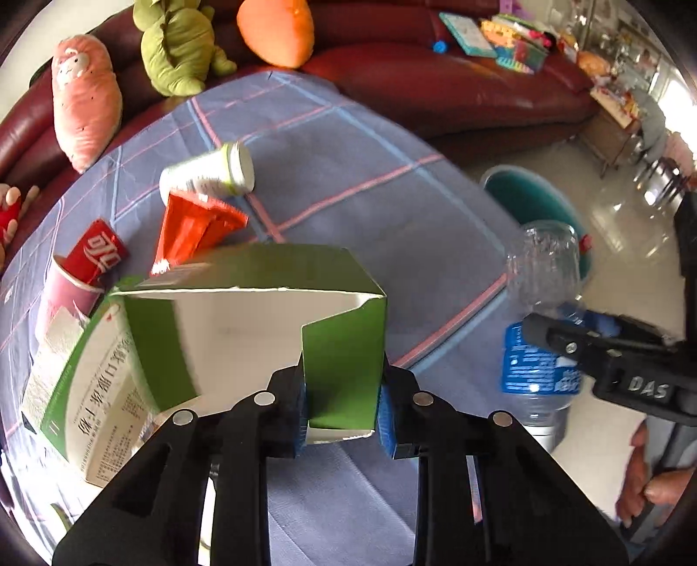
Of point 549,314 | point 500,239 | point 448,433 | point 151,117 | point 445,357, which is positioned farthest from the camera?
point 151,117

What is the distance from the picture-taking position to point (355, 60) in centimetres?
59.1

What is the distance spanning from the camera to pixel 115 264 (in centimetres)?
19.9

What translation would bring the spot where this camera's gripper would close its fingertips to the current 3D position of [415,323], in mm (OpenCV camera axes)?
(54, -6, 56)

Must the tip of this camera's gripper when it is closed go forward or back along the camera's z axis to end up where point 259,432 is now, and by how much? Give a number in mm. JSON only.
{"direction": "back", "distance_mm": 68}

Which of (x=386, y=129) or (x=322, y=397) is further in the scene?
(x=386, y=129)

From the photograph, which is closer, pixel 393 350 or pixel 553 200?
pixel 393 350

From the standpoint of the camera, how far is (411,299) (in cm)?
19.5

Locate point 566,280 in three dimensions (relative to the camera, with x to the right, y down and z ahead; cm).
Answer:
(14.3, -0.2, 12.6)

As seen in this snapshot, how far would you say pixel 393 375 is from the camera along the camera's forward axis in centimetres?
9.1

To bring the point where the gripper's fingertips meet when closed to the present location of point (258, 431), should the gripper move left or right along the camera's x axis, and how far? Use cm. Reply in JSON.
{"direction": "left", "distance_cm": 2.2}

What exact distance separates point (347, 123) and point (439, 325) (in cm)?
26.8

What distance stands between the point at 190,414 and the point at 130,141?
0.549m

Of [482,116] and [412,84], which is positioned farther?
[482,116]

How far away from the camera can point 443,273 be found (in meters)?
0.204

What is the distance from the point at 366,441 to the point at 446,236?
176mm

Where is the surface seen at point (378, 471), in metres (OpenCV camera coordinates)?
(0.025, 0.123, 0.143)

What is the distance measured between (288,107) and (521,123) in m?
0.857

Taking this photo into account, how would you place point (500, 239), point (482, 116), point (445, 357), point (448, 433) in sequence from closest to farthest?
point (448, 433) → point (445, 357) → point (500, 239) → point (482, 116)

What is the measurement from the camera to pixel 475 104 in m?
0.552

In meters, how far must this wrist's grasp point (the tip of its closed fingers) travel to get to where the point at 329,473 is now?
0.090

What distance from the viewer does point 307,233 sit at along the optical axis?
22.3cm

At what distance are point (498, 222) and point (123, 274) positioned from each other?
0.385m

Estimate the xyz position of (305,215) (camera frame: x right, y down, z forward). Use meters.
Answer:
(-0.032, -0.060, 0.231)

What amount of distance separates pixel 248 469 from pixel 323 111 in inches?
15.29

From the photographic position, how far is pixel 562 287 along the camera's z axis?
12.6cm

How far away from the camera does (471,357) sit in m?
0.174
